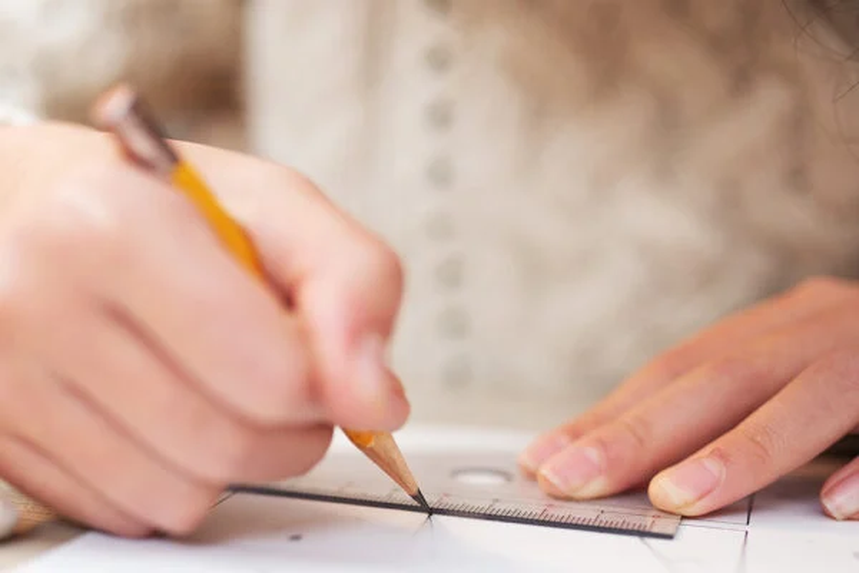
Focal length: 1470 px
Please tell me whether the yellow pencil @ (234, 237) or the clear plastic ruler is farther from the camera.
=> In this photo, of the yellow pencil @ (234, 237) and the clear plastic ruler, the more distant one is the clear plastic ruler.
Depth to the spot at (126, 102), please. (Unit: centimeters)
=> Looking through the camera, the spot at (126, 102) is about 29.2 centimetres away.
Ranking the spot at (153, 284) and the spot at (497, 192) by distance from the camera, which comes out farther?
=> Comparing how far the spot at (153, 284) and the spot at (497, 192) are from the camera, the farther is the spot at (497, 192).
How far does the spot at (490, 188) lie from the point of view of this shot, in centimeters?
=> The camera is separated from the spot at (490, 188) by 55.4 centimetres.
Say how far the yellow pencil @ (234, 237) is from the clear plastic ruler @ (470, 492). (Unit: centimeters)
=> The direct distance between the yellow pencil @ (234, 237) and the clear plastic ruler @ (470, 492) works out to 10.4 centimetres.
